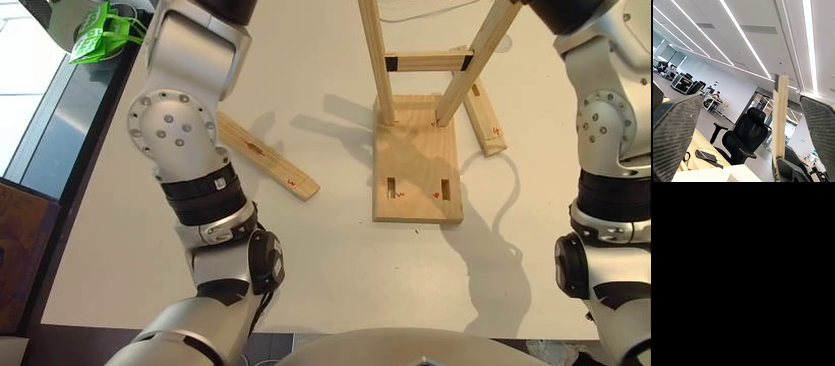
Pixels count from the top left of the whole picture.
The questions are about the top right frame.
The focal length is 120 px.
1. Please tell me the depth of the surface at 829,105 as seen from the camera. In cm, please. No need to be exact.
Around 6 cm.
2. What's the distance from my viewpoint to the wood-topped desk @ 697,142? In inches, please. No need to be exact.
The camera is 36 in from the wood-topped desk @ 697,142.
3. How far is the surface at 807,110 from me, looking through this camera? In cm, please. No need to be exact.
9 cm from the camera.
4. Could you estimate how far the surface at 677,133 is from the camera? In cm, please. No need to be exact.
It's roughly 7 cm from the lens.
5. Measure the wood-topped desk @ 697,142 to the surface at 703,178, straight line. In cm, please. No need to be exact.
Estimated: 35 cm.
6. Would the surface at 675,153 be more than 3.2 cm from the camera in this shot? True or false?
true
